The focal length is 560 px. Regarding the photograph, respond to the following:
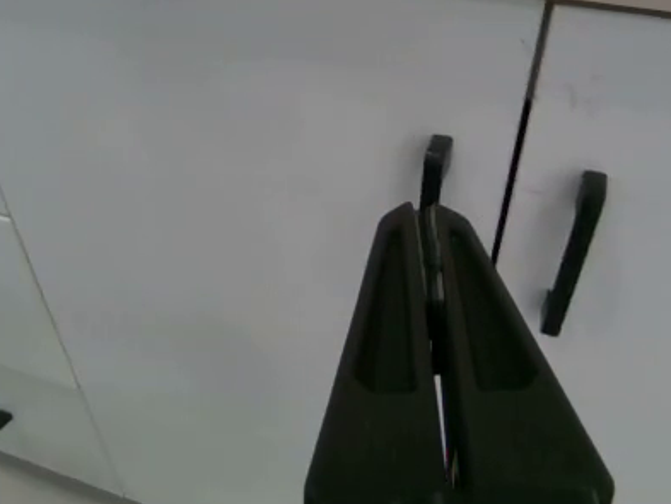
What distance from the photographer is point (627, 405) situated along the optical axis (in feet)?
1.20

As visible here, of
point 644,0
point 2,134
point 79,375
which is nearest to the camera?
point 644,0

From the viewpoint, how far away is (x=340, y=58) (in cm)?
29.3

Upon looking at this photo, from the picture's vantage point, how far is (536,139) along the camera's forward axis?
0.923 feet

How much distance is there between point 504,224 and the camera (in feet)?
1.06

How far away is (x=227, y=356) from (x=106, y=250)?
13.3 cm

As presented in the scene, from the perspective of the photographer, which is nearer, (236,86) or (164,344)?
(236,86)

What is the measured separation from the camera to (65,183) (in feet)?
1.44

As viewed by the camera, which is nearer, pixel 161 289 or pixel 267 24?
pixel 267 24

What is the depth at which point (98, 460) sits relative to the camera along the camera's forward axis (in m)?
0.73

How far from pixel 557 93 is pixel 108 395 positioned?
55.3 centimetres

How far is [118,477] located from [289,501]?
266 millimetres

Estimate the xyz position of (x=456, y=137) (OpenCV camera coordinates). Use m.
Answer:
(0.066, -0.062, 0.296)

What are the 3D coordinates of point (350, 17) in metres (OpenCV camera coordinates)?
(0.008, -0.118, 0.277)

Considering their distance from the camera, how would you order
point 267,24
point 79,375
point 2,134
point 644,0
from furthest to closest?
point 79,375
point 2,134
point 267,24
point 644,0

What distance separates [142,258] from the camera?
457mm

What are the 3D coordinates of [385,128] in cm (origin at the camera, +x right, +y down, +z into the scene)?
(2.9, -6.8, 30.9)

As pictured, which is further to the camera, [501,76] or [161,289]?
[161,289]

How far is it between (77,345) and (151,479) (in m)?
0.22

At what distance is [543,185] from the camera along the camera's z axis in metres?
0.29

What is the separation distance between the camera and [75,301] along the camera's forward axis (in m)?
0.53

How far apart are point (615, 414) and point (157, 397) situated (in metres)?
0.43

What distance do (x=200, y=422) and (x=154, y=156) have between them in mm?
306
